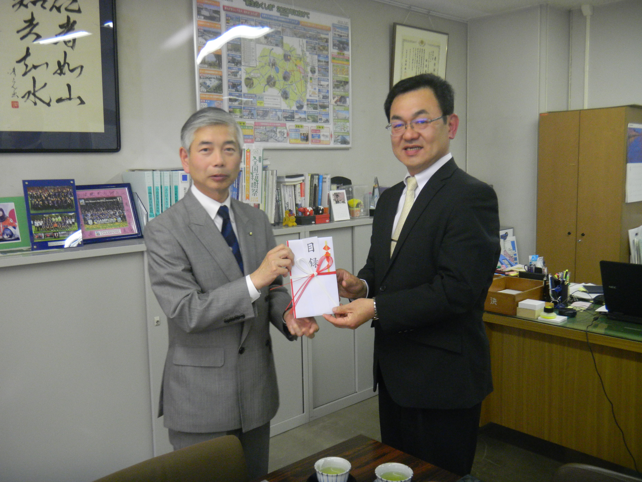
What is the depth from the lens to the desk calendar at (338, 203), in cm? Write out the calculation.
Edge pixels: (337, 190), (340, 220)
Real span across the line of sight ≈ 18.0 cm
Span in pixels = √((340 − 337)² + (220 − 190)²) = 30 px
Focal length ≈ 610 px
Distance from the camera = focal length × real span / span in pixels = 610 × 18.0 / 30 = 366.0 cm
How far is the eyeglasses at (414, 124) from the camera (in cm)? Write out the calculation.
Edge pixels: (385, 128), (442, 117)
Real span across the line of sight ≈ 15.8 cm
Span in pixels = √((442 − 385)² + (128 − 117)²) = 58 px
Distance from the camera = focal length × real span / span in pixels = 610 × 15.8 / 58 = 166.2 cm
